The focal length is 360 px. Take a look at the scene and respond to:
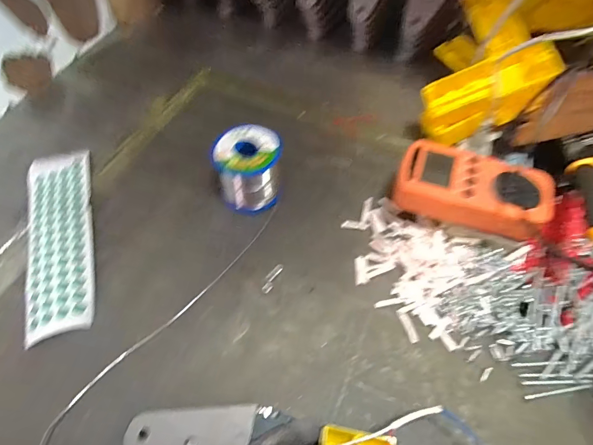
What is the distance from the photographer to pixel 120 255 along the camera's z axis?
349 mm

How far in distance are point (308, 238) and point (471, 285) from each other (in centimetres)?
15.8

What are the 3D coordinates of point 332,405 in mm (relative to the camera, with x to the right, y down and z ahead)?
(28, 145, 289)

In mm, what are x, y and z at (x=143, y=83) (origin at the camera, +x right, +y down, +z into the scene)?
(-218, -199, 519)

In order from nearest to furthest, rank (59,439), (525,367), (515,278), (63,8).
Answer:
(59,439), (525,367), (515,278), (63,8)

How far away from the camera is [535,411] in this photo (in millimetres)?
283

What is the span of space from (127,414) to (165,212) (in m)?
0.191

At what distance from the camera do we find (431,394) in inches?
11.48

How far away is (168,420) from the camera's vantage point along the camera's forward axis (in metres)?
0.267

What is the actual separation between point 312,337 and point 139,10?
58.9 cm

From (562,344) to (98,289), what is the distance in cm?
40.7

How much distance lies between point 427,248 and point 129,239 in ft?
0.957

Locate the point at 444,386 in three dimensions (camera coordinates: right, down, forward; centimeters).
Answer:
(12.0, 13.3, 29.5)

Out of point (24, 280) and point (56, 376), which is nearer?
point (56, 376)

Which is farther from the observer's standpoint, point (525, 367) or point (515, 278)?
point (515, 278)

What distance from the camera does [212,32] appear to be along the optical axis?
64.1cm

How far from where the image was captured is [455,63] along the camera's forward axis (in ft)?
1.497

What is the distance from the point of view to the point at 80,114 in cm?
48.1

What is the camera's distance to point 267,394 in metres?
0.294

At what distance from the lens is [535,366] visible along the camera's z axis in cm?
30.0

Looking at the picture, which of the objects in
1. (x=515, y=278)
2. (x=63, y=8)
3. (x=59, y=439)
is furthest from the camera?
(x=63, y=8)

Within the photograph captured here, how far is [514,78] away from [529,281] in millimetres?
208
